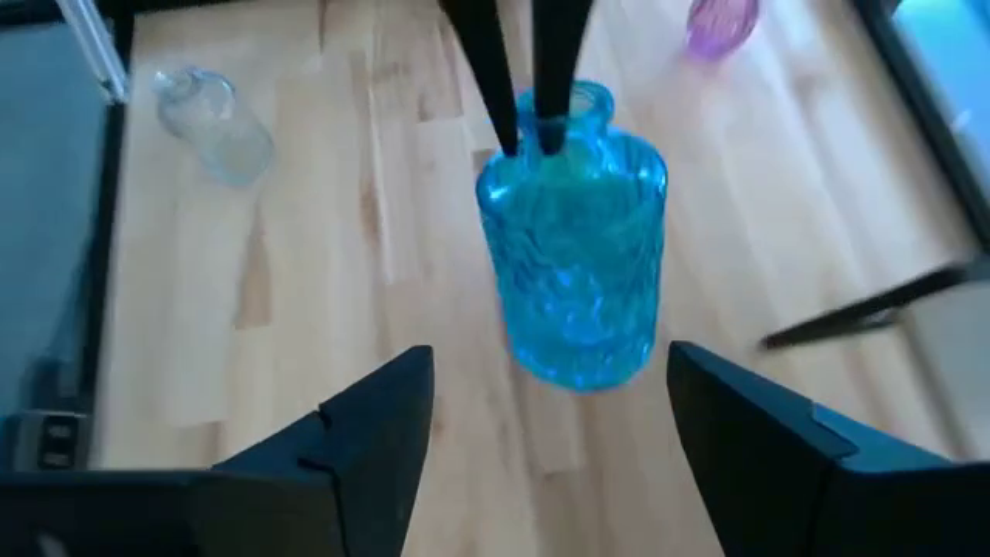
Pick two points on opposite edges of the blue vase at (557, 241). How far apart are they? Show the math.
Actual size ≈ 5.8 cm
Opposite edges: (491, 256), (663, 219)
Size in pixels = √((663 − 491)² + (256 − 219)²) = 176 px
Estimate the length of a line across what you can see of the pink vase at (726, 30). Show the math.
Actual size ≈ 5.6 cm
Opposite edges: (687, 30), (751, 30)
Size in pixels = 751 − 687 = 64 px
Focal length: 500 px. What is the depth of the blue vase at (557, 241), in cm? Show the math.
Distance = focal length × actual size ÷ size in pixels = 500 × 5.8 ÷ 176 = 16.5 cm
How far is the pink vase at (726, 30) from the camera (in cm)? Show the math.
Distance = focal length × actual size ÷ size in pixels = 500 × 5.6 ÷ 64 = 43.8 cm
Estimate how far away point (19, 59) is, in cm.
49.3
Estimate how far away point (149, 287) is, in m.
0.415
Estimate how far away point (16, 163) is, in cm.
45.5
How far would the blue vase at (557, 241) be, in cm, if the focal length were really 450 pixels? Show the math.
Distance = focal length × actual size ÷ size in pixels = 450 × 5.8 ÷ 176 = 14.8 cm
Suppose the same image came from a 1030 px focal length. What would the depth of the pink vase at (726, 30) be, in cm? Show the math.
Distance = focal length × actual size ÷ size in pixels = 1030 × 5.6 ÷ 64 = 90.1 cm
